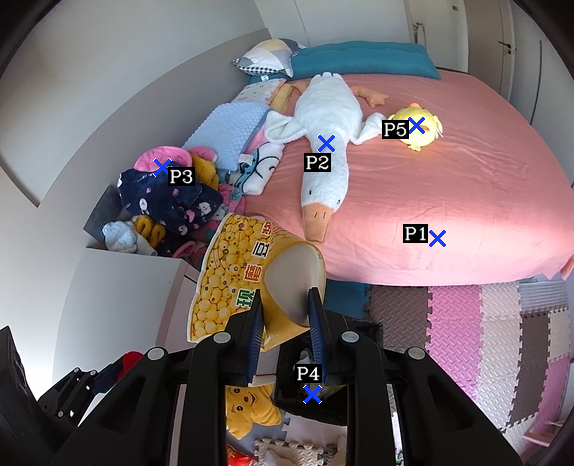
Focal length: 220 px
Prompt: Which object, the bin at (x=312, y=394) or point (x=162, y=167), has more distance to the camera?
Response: the bin at (x=312, y=394)

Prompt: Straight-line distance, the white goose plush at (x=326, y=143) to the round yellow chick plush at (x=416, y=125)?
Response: 0.348 m

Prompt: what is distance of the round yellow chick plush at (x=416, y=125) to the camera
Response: 0.602 m

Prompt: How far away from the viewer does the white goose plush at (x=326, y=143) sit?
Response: 0.641 m

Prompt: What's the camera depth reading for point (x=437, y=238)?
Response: 0.556 m

